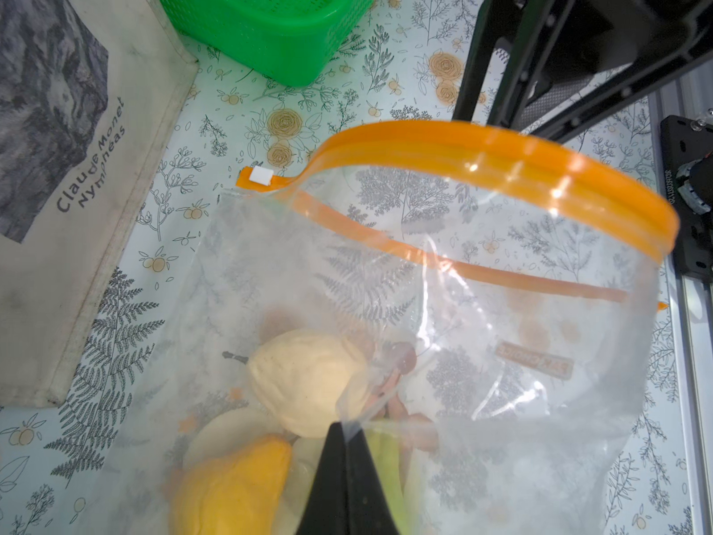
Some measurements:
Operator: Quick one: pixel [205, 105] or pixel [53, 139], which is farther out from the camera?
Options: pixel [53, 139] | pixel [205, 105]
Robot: pixel [205, 105]
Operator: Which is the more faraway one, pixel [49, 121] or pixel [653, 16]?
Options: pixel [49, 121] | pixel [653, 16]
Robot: pixel [49, 121]
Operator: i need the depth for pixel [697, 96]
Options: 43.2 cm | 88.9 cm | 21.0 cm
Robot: 43.2 cm
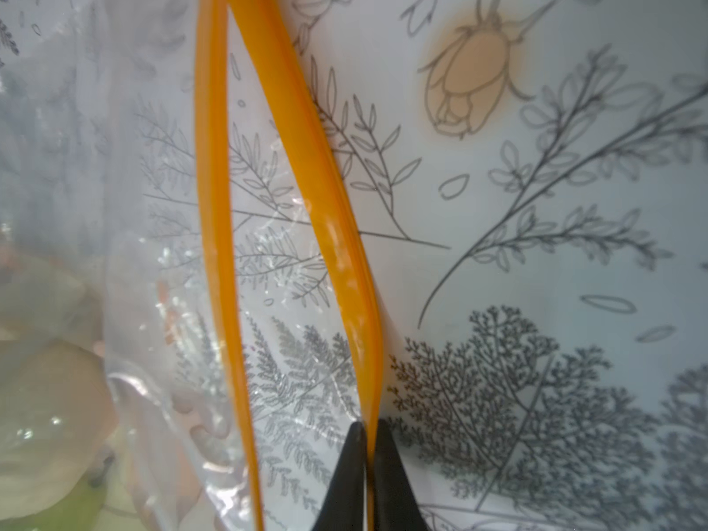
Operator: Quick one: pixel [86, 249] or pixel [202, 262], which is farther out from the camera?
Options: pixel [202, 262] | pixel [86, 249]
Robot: pixel [86, 249]
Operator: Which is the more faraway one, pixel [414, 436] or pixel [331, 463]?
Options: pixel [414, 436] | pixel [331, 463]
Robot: pixel [331, 463]
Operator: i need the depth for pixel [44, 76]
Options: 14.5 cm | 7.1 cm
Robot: 14.5 cm
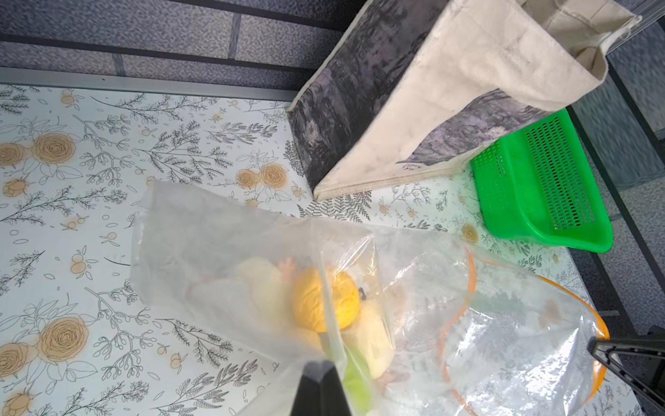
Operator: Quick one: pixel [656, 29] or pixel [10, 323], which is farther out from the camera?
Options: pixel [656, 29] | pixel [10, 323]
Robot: pixel [656, 29]
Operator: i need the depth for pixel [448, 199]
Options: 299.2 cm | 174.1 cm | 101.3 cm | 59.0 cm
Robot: 59.0 cm
